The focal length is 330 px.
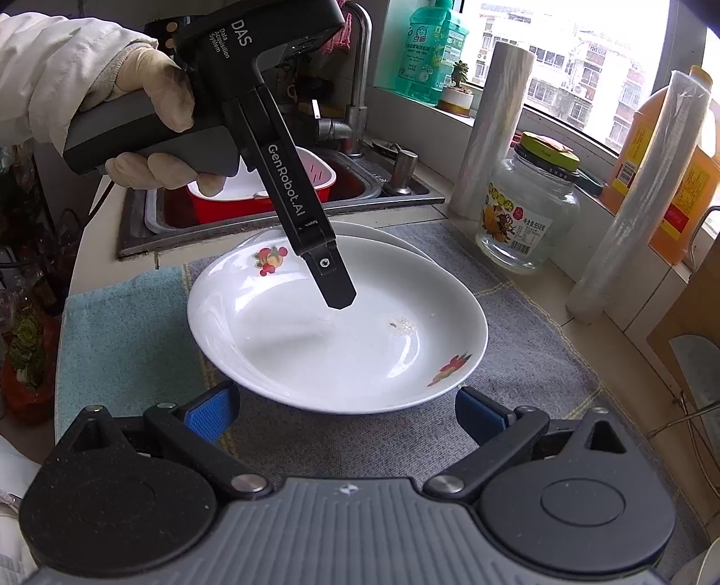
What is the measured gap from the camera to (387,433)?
197 mm

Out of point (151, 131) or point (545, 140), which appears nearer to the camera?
point (151, 131)

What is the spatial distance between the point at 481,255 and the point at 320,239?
27.7 centimetres

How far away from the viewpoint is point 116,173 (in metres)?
0.149

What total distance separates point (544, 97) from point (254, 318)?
607 mm

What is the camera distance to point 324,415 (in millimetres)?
198

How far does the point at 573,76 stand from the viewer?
36.4cm

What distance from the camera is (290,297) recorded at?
0.190 metres

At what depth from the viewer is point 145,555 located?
34 mm

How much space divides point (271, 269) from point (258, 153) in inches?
3.10

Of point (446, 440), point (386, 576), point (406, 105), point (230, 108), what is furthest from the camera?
point (406, 105)

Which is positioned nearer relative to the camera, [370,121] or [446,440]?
[446,440]

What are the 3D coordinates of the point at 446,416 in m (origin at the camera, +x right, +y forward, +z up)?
(0.065, 0.209, -0.071)

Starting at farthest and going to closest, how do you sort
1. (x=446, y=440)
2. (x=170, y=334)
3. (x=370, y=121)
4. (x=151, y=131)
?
1. (x=370, y=121)
2. (x=170, y=334)
3. (x=446, y=440)
4. (x=151, y=131)

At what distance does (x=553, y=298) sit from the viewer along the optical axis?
33.1 cm

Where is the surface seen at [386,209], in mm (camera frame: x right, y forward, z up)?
(48, 407, 126)

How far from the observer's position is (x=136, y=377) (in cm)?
19.4

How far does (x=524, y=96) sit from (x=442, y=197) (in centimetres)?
19.0

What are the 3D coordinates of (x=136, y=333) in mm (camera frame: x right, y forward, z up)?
(-164, 222, -18)

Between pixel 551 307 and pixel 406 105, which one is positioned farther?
pixel 406 105

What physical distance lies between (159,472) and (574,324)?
0.380 m

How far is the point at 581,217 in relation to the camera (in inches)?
13.11
